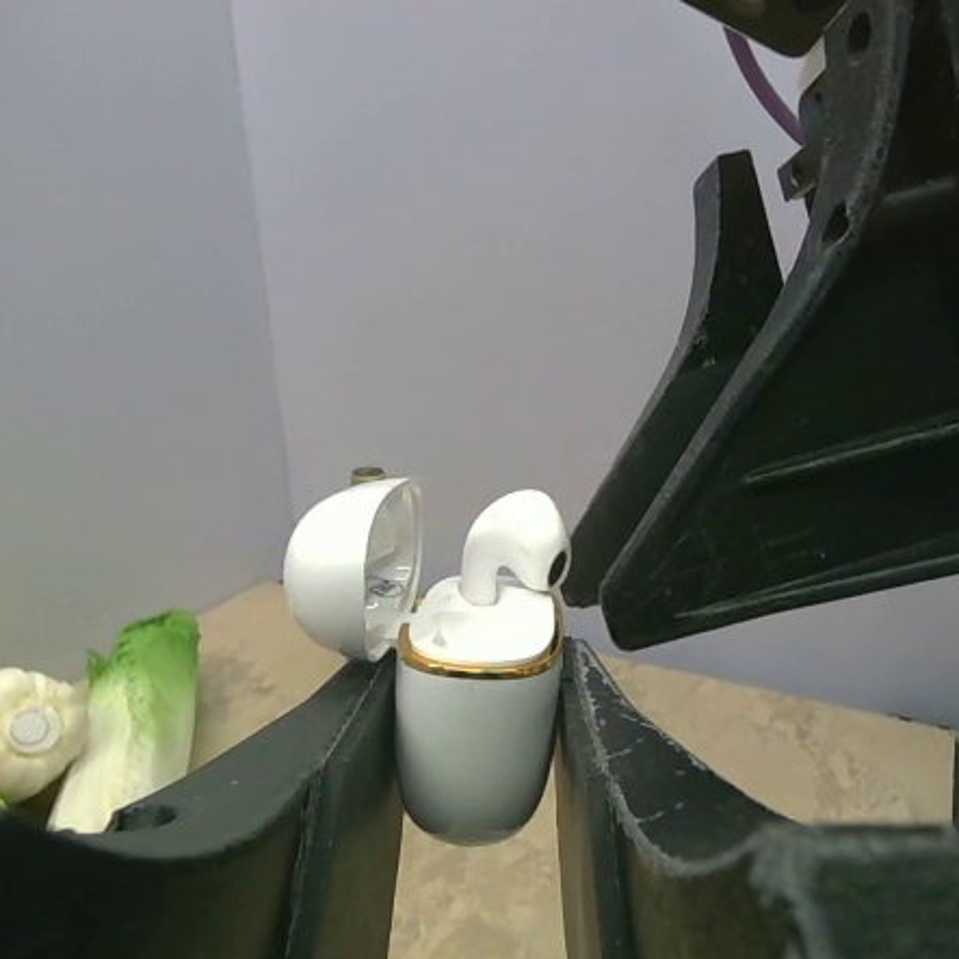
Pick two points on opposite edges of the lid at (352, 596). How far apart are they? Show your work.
Physical size ≈ 2.5 cm
Endpoints: (352, 488), (352, 657)
Apparent size = 657 − 488 = 169 px
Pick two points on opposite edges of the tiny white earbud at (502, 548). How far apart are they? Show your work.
Physical size ≈ 1.7 cm
Endpoints: (464, 558), (565, 532)
Apparent size = √((565 − 464)² + (558 − 532)²) = 104 px
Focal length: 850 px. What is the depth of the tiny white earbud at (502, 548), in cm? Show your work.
Depth = focal length × physical size / apparent size = 850 × 1.7 / 104 = 13.9 cm
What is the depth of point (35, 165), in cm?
64.3
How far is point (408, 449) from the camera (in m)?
0.87
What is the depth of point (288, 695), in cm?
71.3
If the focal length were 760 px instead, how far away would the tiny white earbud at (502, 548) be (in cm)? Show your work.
Depth = focal length × physical size / apparent size = 760 × 1.7 / 104 = 12.4 cm
